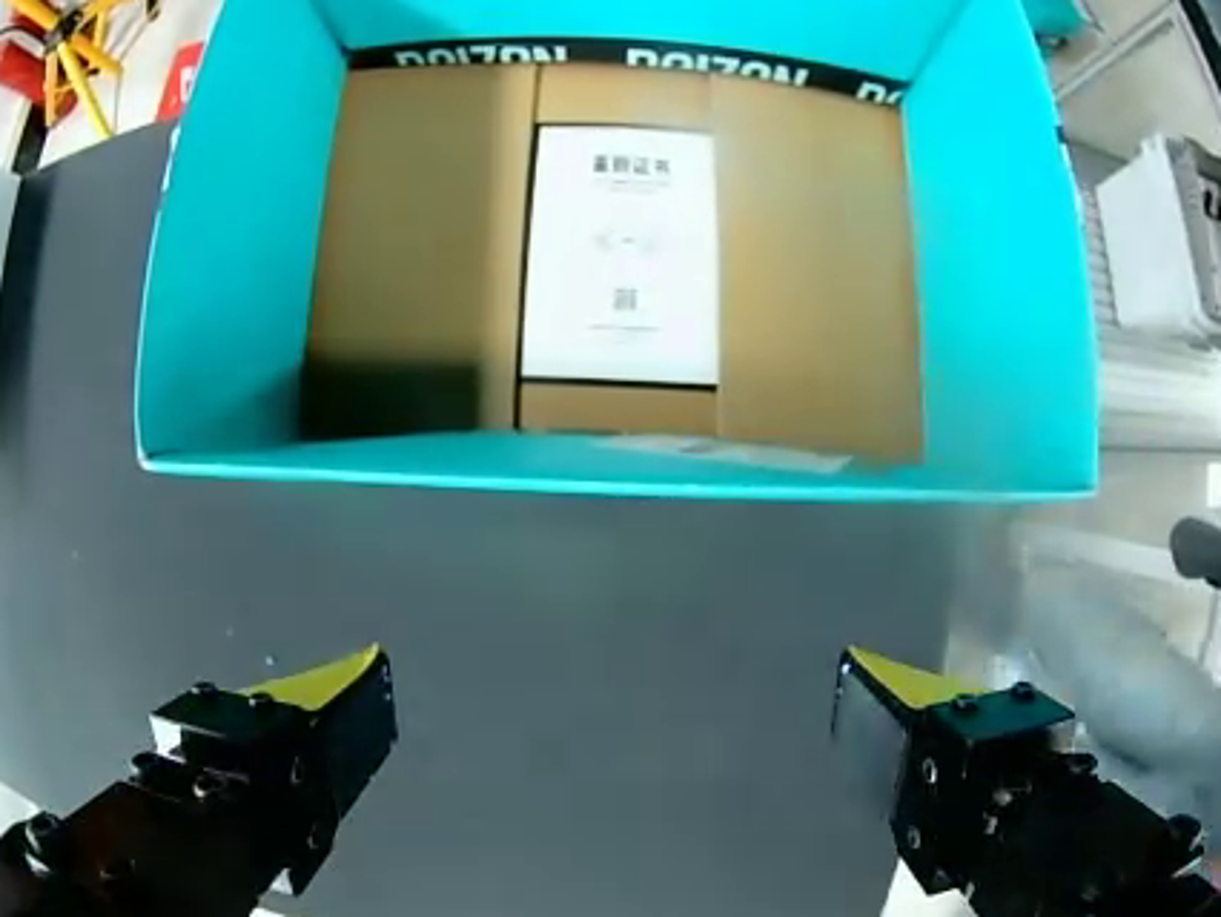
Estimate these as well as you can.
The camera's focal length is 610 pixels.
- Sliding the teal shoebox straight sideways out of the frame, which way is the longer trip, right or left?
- Right.
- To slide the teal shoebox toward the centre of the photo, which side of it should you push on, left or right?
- Left.
